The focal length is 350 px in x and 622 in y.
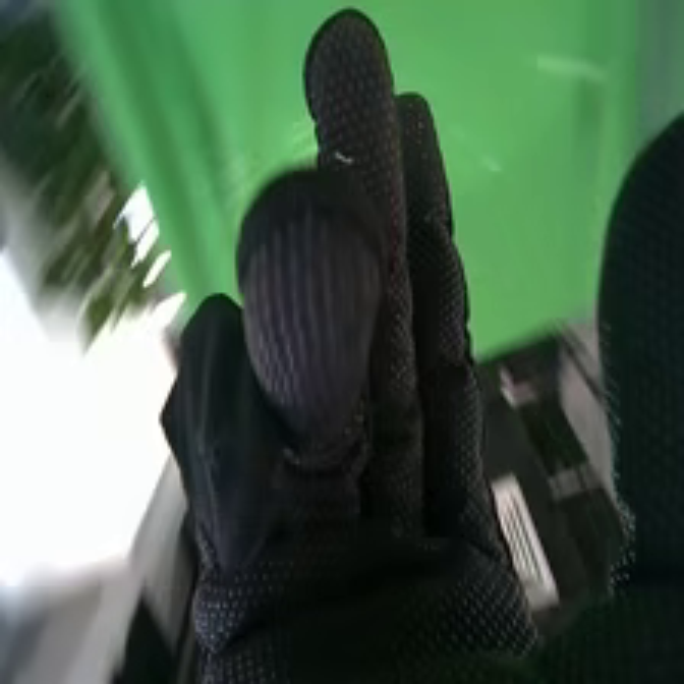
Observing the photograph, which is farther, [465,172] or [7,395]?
[7,395]

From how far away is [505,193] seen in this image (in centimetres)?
115.8

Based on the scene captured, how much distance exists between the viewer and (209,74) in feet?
3.69

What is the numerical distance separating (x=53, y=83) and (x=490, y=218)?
2.63m

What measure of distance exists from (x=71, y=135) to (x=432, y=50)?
2.40 meters

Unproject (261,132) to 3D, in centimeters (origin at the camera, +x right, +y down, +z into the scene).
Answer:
(-28.8, -39.7, 117.5)

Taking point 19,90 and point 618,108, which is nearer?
point 618,108

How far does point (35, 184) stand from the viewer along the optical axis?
87.38 inches

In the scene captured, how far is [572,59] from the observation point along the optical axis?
1068mm

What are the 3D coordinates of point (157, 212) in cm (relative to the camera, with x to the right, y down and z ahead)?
(-64.1, -24.4, 116.9)

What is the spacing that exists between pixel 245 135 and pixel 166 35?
0.961 feet

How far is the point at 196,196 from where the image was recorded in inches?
48.16

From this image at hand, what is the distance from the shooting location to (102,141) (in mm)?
2325

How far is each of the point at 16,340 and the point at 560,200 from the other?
310.7cm

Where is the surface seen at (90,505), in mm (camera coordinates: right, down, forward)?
(-1939, 708, 2596)

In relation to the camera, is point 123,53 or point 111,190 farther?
point 111,190

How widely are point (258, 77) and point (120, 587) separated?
264.7cm

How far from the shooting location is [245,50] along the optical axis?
1.09 metres

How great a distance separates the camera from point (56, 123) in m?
2.20

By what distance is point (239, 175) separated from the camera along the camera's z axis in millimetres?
1222

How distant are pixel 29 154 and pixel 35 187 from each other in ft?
0.38
